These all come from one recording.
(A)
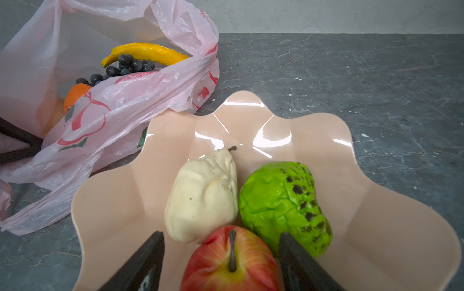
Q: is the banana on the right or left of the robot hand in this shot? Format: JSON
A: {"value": "left"}
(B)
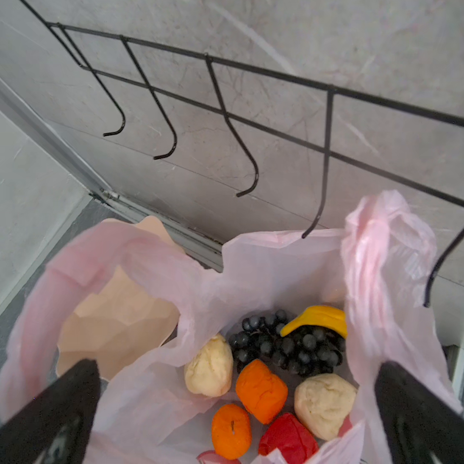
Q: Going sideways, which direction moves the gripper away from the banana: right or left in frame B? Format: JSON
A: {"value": "left"}
